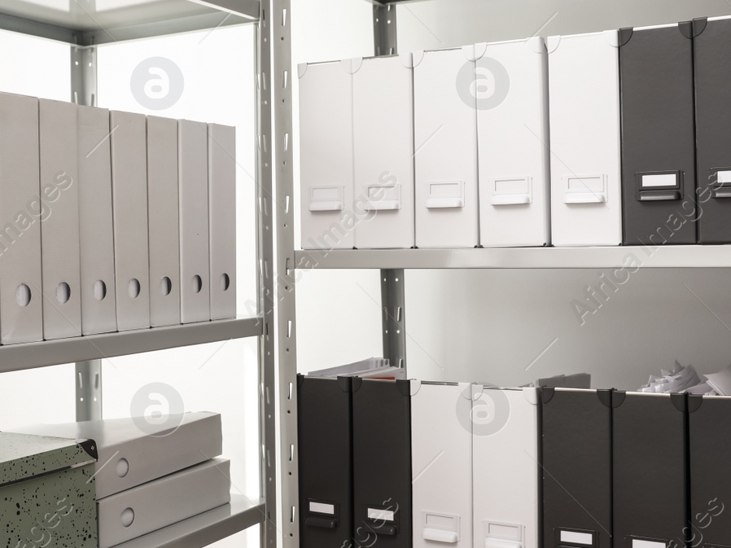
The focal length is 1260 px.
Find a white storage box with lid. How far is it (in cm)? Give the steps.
Pixel: (142, 447)
Edges: (18, 431), (221, 442)
Apparent size = sqrt((221 - 18)^2 + (442 - 431)^2) = 203 px
Real size: about 28.7 cm
Depth = focal length * real size / apparent size = 1260 * 28.7 / 203 = 178.1 cm
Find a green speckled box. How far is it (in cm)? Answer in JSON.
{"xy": [1, 507], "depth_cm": 151.7}
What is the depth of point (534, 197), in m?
1.695
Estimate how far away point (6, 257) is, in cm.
150.7
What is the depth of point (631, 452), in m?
1.621
